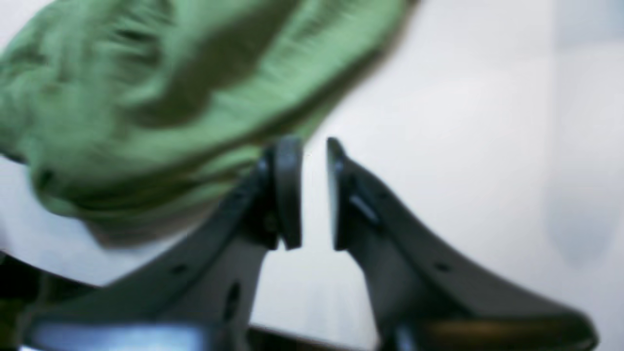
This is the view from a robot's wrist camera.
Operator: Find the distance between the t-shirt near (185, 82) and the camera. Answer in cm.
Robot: 21.7
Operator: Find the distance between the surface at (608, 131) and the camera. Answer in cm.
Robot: 22.4
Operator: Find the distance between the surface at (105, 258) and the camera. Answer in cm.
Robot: 22.4
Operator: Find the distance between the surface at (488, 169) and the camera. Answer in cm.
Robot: 22.1
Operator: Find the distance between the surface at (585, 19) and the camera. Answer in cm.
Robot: 23.9
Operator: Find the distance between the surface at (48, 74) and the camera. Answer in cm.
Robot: 21.8
